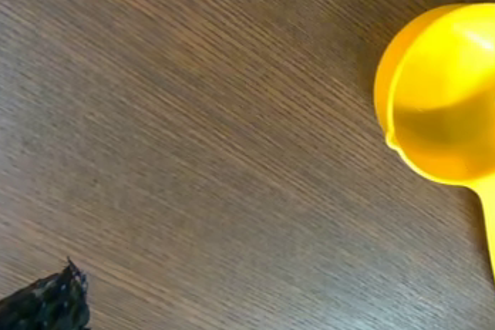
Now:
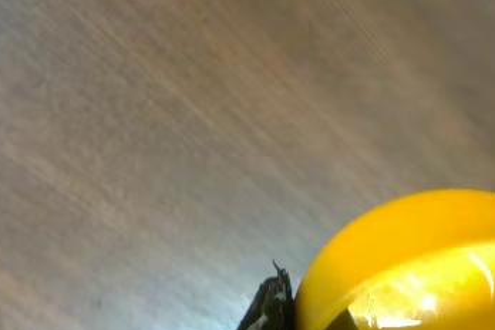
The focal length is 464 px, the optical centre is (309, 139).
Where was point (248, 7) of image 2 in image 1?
[310, 56]
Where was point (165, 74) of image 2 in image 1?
[228, 152]
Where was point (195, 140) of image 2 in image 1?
[274, 219]
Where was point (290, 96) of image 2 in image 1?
[377, 149]
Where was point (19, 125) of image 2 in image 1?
[81, 236]
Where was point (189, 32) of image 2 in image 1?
[247, 98]
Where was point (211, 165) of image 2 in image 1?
[297, 245]
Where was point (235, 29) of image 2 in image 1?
[299, 84]
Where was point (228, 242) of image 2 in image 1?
[330, 329]
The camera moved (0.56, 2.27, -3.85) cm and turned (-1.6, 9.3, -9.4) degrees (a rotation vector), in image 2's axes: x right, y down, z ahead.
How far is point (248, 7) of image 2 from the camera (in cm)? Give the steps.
In image 1: (310, 56)
Lens distortion: small
Corrected for the turn = (310, 56) rotated by (1.6, -9.3, 9.4) degrees = (249, 37)
Disparity in y = 37 - 7 = 30 px
Pixels from centre = 37 - 139 = -102 px
Depth = (focal length * move down - pixels from centre * move ahead) / disparity = (464 * 2.27 - (-102) * (-3.85)) / 30 = (1053.28 - 392.7) / 30 = 660.58 / 30 = 22.0 cm
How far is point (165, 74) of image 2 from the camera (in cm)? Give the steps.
In image 1: (228, 152)
Lens distortion: small
Corrected for the turn = (228, 152) rotated by (1.6, -9.3, 9.4) degrees = (148, 119)
Disparity in y = 119 - 74 = 45 px
Pixels from centre = 119 - 139 = -20 px
Depth = (focal length * move down - pixels from centre * move ahead) / disparity = (464 * 2.27 - (-20) * (-3.85)) / 45 = (1053.28 - 77) / 45 = 976.28 / 45 = 21.7 cm
